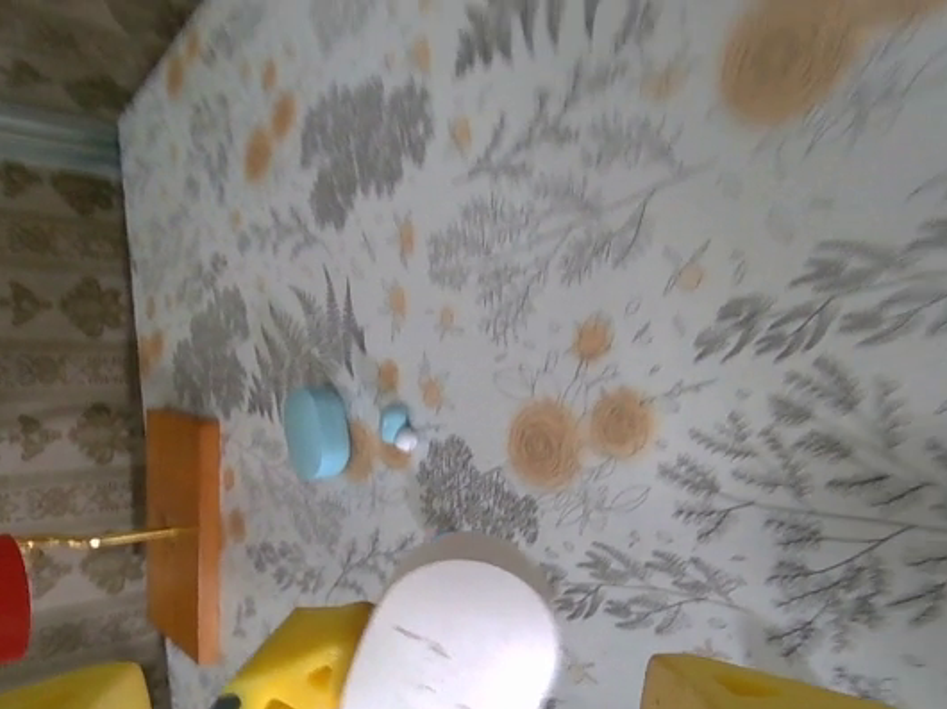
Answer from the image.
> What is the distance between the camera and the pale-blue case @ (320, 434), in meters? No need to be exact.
It's about 0.42 m away.
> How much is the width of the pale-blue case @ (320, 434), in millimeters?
Probably around 41 mm.
